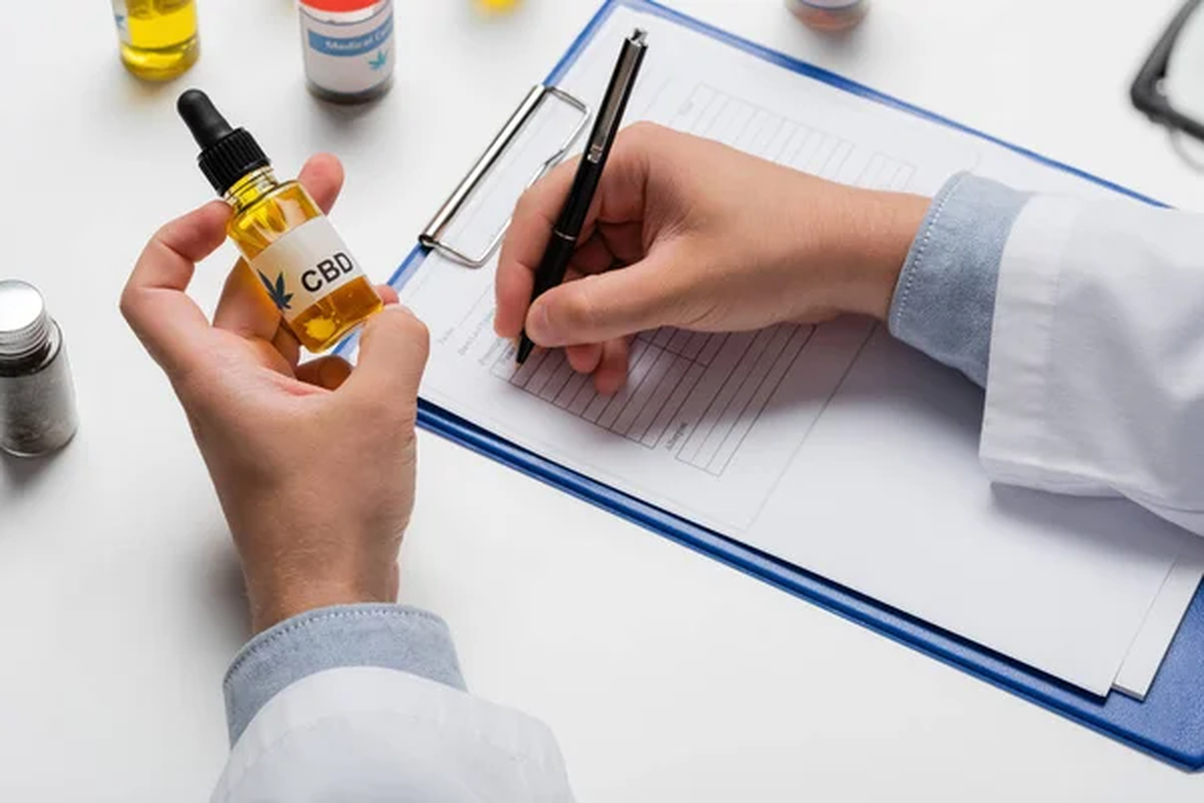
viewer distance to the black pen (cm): 98.1
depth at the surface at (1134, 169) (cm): 108.2
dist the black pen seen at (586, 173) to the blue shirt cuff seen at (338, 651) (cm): 22.5
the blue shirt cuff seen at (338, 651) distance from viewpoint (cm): 87.5
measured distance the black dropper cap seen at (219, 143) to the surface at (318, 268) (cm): 5.8
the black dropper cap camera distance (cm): 91.4
